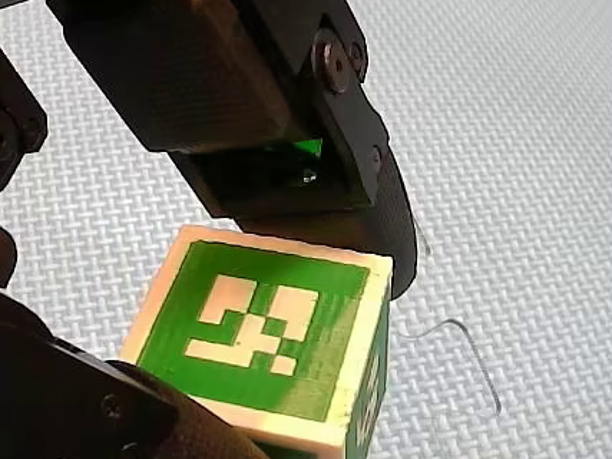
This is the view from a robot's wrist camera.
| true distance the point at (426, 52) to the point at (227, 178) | 234 mm |
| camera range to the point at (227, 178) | 143 mm |
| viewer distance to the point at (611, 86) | 367 mm |
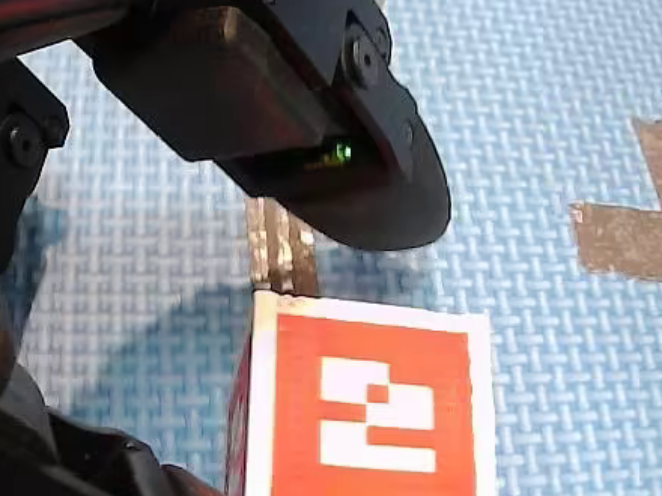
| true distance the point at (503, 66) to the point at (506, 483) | 95 mm |
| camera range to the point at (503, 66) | 215 mm |
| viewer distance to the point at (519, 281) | 184 mm |
